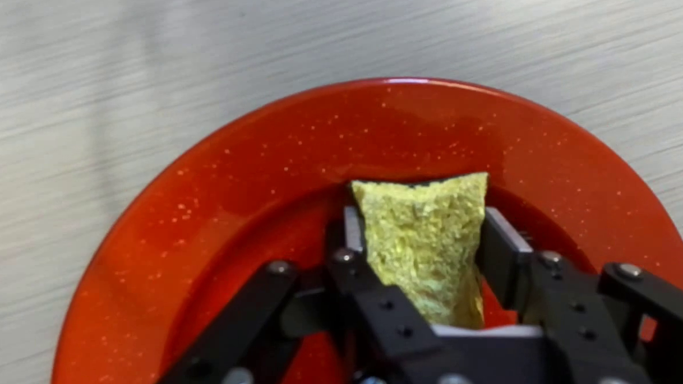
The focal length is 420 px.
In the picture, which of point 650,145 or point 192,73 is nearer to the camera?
point 192,73

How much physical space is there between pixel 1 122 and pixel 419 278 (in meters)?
0.166

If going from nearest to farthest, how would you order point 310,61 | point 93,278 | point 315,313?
point 315,313
point 93,278
point 310,61

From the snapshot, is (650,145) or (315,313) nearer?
(315,313)

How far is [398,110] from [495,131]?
3.6cm

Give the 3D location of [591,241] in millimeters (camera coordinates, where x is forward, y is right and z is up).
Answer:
(166, 97, -19)

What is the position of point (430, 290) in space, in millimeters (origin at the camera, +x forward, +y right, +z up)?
(153, 32, -36)

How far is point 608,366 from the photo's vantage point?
7.8 centimetres

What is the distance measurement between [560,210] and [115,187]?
0.172 m

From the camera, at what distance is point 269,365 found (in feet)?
0.351

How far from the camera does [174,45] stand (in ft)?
0.526

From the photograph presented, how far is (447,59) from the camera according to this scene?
17.0 centimetres

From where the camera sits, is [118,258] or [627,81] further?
[627,81]

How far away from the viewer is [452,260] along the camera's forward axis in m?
0.153

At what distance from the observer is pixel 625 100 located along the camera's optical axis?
0.179m

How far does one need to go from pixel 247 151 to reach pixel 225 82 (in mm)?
36

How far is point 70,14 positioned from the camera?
156 millimetres

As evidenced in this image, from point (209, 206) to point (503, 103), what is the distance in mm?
109

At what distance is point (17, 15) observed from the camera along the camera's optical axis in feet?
0.505

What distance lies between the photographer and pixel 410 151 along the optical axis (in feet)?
0.504

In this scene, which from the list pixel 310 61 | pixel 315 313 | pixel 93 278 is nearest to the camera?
pixel 315 313

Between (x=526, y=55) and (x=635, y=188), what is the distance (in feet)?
0.217

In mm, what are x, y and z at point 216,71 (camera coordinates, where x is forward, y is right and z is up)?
(163, -48, 47)
